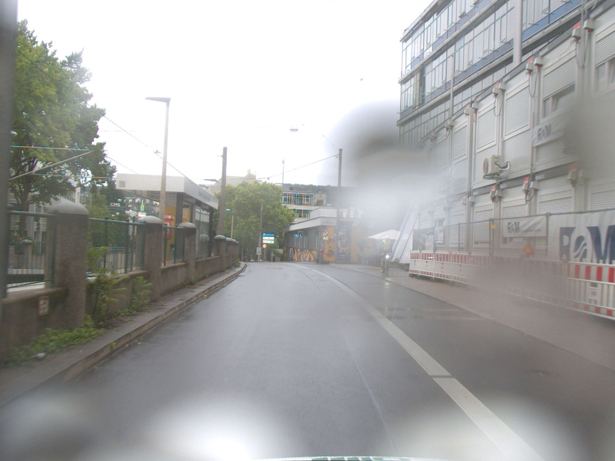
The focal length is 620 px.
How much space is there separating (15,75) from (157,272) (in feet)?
22.4

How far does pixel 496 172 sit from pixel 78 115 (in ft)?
133

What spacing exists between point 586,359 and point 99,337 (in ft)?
20.1

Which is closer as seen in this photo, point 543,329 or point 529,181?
point 543,329

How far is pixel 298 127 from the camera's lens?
43659 mm

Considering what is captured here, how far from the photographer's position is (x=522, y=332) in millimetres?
9586

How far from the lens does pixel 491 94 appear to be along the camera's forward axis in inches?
718

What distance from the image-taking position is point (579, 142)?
37.8ft

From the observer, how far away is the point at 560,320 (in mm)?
10873

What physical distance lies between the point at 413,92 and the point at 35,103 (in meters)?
28.5

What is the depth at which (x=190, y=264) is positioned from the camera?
16.8 m

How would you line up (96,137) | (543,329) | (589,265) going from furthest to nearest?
(96,137)
(589,265)
(543,329)

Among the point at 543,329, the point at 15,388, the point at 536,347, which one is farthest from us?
the point at 543,329

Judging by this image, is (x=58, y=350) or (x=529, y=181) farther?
(x=529, y=181)

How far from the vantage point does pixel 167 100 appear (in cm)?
1489

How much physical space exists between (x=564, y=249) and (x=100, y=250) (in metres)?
9.38

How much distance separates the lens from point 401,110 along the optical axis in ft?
174

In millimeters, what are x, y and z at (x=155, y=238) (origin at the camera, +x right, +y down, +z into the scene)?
(-2997, 146, 12389)

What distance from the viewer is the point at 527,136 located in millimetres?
15291

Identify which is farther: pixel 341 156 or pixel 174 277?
pixel 341 156

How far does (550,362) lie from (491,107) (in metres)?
12.1

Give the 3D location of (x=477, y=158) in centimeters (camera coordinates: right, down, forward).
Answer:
(537, -215, 1936)

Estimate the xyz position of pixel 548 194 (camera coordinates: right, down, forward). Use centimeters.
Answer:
(551, -78, 1402)
